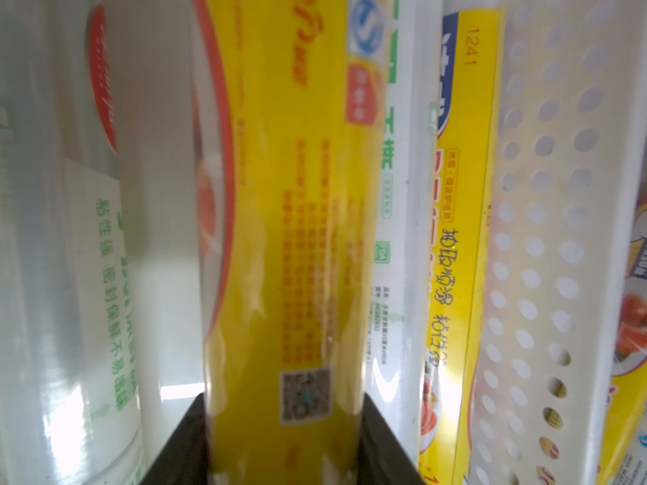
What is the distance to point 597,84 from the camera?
0.436 feet

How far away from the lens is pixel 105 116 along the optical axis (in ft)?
0.334

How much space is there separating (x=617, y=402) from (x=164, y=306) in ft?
1.002

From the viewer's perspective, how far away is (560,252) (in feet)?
0.485

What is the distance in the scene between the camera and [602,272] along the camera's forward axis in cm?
13.6

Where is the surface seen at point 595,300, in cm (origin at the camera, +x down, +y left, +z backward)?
(2.2, -11.0, -13.9)

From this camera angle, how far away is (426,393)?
0.172m

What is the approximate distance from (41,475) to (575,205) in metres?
0.235

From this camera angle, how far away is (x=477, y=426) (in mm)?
188

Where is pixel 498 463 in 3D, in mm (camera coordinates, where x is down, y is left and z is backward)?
(115, -95, -180)

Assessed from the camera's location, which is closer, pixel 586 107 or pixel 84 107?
pixel 84 107

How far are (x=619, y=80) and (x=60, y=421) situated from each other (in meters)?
0.240

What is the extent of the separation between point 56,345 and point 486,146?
20.0 centimetres

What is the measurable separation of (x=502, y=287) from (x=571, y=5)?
0.119 meters

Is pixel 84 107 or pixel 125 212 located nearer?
pixel 84 107

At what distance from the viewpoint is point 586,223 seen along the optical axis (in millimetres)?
139

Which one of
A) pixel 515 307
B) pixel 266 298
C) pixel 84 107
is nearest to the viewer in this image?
pixel 266 298

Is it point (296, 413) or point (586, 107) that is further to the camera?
point (586, 107)

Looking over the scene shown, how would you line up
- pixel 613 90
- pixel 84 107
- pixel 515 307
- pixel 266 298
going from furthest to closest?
pixel 515 307 > pixel 613 90 > pixel 84 107 > pixel 266 298

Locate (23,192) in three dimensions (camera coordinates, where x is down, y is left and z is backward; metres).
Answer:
(-0.016, 0.100, -0.085)

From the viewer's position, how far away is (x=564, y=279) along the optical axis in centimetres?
14.7

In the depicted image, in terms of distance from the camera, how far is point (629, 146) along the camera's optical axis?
0.128 metres

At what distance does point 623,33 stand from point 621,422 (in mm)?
236
